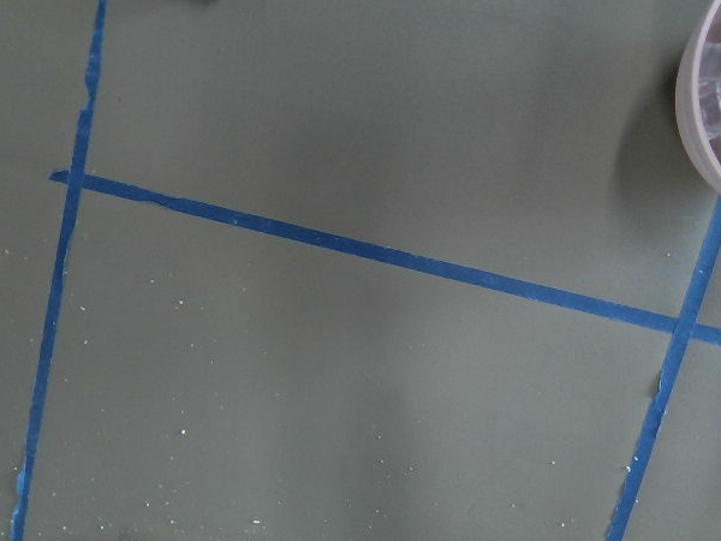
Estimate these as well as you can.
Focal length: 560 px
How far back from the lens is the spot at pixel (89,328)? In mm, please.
about 383 mm
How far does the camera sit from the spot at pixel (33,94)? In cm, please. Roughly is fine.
about 37 cm
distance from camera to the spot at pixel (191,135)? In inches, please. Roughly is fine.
about 14 in
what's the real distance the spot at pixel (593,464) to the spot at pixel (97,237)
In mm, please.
about 357 mm
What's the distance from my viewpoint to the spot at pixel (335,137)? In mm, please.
about 349 mm
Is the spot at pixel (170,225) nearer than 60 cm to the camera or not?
yes
